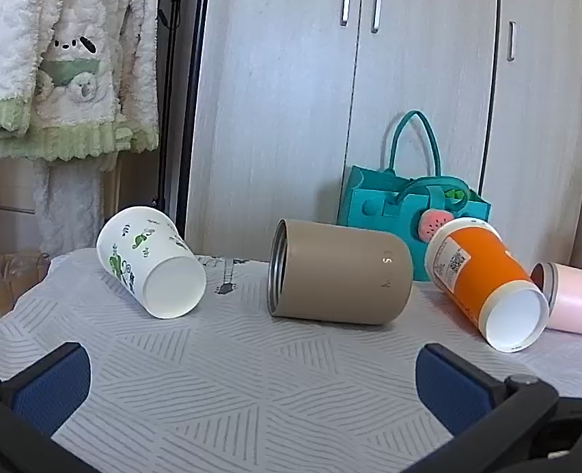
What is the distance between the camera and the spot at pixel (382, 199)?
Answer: 0.946 meters
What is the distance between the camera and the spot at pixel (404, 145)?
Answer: 1.120 meters
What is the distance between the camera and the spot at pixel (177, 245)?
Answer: 0.368 meters
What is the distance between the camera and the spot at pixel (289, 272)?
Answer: 0.363 meters
